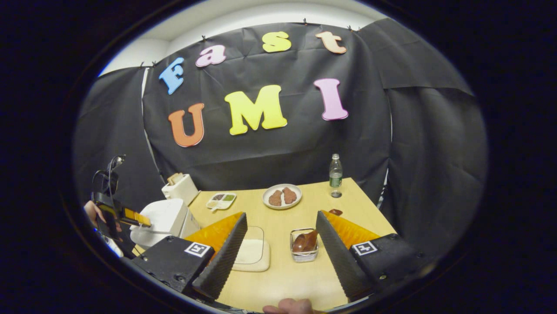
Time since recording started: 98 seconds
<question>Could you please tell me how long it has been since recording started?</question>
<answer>It has been 98 seconds since recording started.</answer>
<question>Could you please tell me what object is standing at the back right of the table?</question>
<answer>A clear bottle</answer>
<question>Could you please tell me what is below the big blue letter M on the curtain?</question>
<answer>The letter M on the curtain is actually yellow, not blue.</answer>
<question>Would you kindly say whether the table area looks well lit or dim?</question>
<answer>Well lit</answer>
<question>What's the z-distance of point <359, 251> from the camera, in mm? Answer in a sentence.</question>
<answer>It's 57 millimeters away.</answer>
